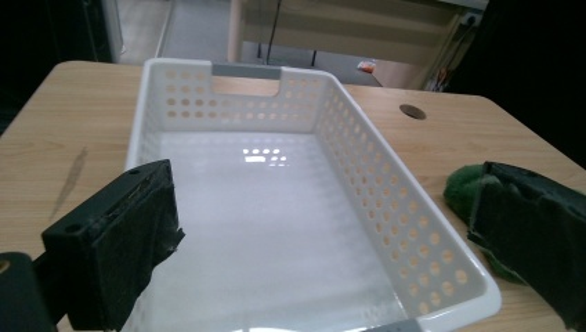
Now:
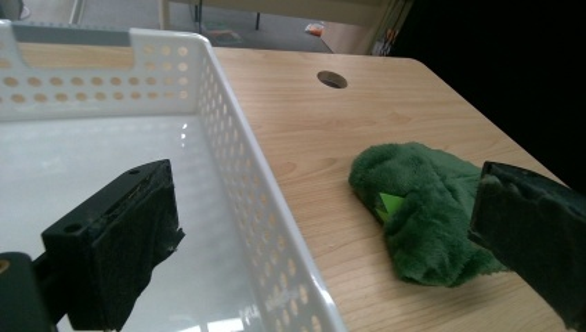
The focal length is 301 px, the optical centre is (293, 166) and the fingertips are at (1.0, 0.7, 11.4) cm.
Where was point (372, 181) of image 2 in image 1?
[468, 194]
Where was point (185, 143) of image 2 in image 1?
[308, 154]
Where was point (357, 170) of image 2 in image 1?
[453, 185]
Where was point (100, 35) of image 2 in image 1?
[260, 71]
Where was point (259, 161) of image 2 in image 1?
[399, 166]
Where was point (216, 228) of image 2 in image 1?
[341, 221]
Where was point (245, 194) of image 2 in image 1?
[378, 194]
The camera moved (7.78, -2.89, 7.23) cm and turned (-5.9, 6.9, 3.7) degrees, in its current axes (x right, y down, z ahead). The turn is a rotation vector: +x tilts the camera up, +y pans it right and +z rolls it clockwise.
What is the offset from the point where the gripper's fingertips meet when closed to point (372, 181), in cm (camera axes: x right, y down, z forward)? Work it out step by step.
In image 1: (468, 194)
Lens distortion: small
Without the rotation = (468, 194) rotated by (5.9, -6.9, -3.7) degrees = (422, 153)
Parallax in x = 422 − 372 = 50 px
Pixels from centre = 422 − 293 = 129 px
Depth = (focal length × move right − pixels from centre × move ahead) ÷ parallax = (301 × 7.78 − 129 × 7.23) ÷ 50 = (2341.78 − 932.67) ÷ 50 = 1409.11 ÷ 50 = 28.2 cm
Right of the camera = (x − centre x) × depth ÷ focal length = (372 − 293) × 28.2 ÷ 301 = 7.4 cm
Down from the camera = (y − centre y) × depth ÷ focal length = (181 − 166) × 28.2 ÷ 301 = 1.4 cm
Offset = (right, down, depth) − fingertips = (7.4, 1.4, 28.2) − (1.0, 0.7, 11.4) = (6.4, 0.7, 16.8) cm
Between the fingers? no
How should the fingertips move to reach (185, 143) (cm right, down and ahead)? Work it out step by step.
In image 1: (308, 154)
Lens distortion: small
Without the rotation = (308, 154) rotated by (5.9, -6.9, -3.7) degrees = (270, 123)
Parallax in x = 270 − 185 = 85 px
Pixels from centre = 270 − 293 = -23 px
Depth = (focal length × move right − pixels from centre × move ahead) ÷ parallax = (301 × 7.78 − (-23) × 7.23) ÷ 85 = (2341.78 − (-166.29)) ÷ 85 = 2508.07 ÷ 85 = 29.5 cm
Right of the camera = (x − centre x) × depth ÷ focal length = (185 − 293) × 29.5 ÷ 301 = -10.6 cm
Down from the camera = (y − centre y) × depth ÷ focal length = (143 − 166) × 29.5 ÷ 301 = -2.3 cm
Offset = (right, down, depth) − fingertips = (-10.6, -2.3, 29.5) − (1.0, 0.7, 11.4) = (-11.6, -3.0, 18.1) cm
Between the fingers? no
